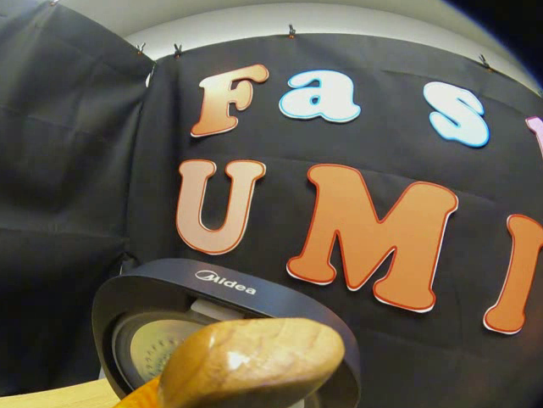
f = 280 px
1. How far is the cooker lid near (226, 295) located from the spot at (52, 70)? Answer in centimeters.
Roughly 111.8 centimeters.
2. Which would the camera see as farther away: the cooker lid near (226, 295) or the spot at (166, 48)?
The spot at (166, 48), by depth.
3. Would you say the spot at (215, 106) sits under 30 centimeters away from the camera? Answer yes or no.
no
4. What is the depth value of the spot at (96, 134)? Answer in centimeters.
81.8 centimeters, roughly.
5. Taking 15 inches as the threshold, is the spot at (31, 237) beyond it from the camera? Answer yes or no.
yes
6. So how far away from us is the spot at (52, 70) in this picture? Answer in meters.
Roughly 0.658 meters.
